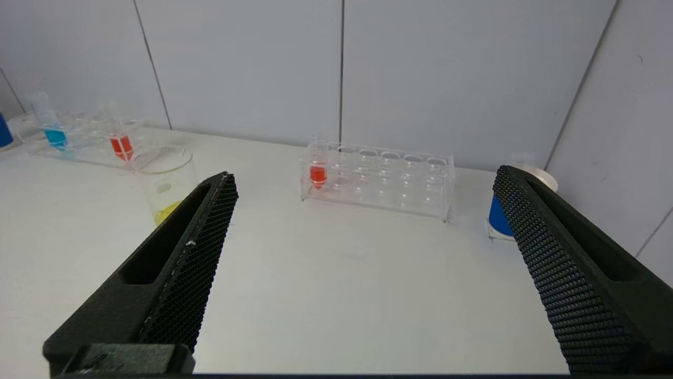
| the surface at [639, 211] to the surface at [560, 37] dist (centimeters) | 28.9 |
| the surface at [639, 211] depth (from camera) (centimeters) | 39.1 |
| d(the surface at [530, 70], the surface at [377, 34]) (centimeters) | 25.7 |
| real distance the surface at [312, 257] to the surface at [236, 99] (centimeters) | 40.5 |
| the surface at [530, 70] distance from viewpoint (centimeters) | 55.3 |
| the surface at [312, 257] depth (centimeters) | 46.4 |
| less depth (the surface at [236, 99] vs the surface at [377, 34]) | surface at [377, 34] |
